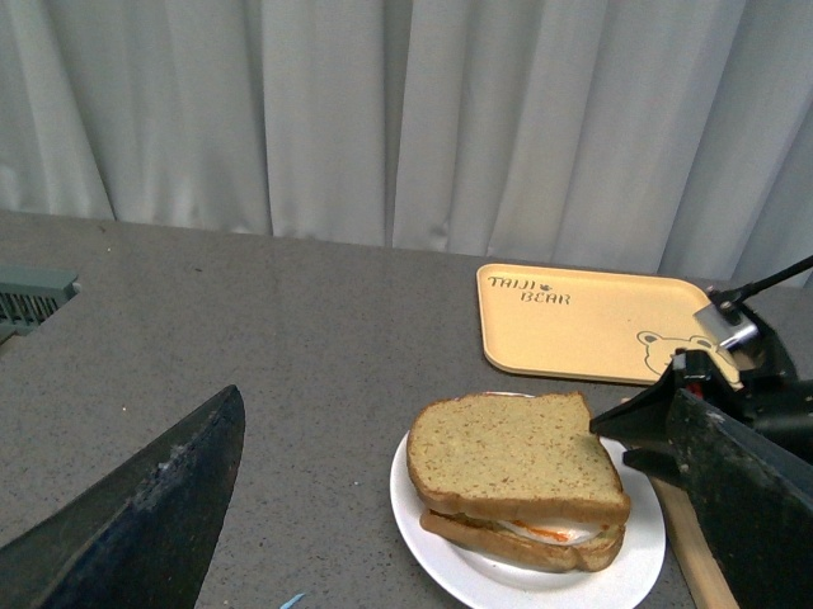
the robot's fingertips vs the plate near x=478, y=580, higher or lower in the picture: higher
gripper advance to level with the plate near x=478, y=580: 4.5 inches
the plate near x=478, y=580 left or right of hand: right
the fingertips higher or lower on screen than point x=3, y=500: higher
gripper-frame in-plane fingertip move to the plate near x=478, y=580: 1.5 inches right and 9.4 inches down
